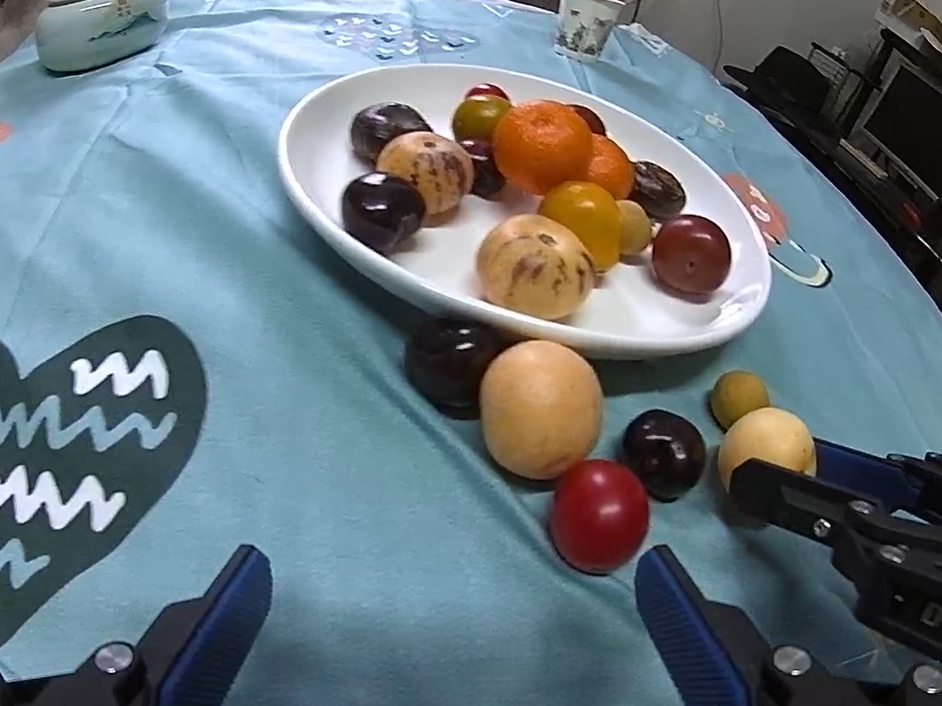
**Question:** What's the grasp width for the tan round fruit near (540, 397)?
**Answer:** About 3.6 cm across.

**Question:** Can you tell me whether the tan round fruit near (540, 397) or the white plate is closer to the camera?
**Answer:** The closer one is the tan round fruit.

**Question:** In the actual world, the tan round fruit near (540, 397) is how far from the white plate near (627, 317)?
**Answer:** 9.8 cm

